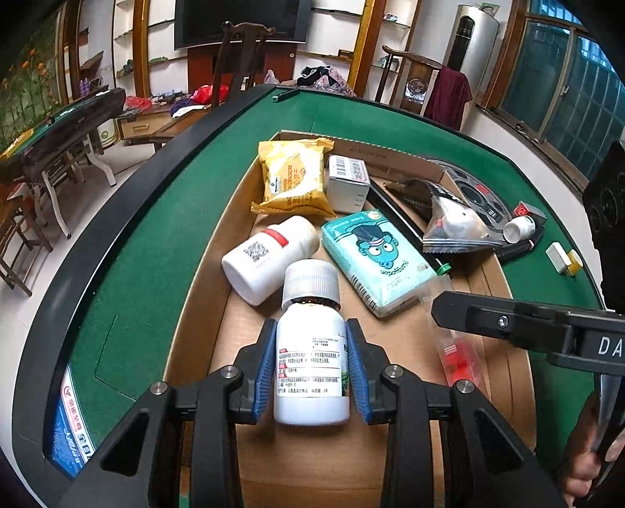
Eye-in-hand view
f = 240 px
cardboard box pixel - <203, 313>
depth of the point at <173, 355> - 8.4 centimetres
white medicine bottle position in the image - <311, 364>
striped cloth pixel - not in the image
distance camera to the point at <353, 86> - 164.9 centimetres
